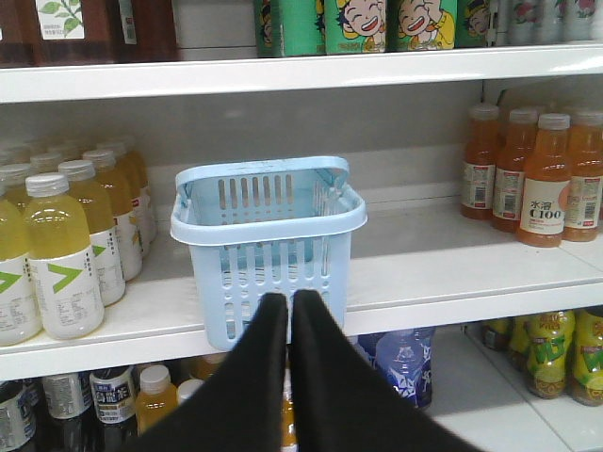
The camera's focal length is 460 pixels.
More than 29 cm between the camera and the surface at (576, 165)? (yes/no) yes
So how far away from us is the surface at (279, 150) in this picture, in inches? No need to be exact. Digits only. 33
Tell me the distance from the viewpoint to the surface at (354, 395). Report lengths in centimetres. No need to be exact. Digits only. 7
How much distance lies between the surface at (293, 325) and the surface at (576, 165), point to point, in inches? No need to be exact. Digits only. 29
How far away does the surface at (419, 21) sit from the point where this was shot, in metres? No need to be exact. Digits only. 0.51
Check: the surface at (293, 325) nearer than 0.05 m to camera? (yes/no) no
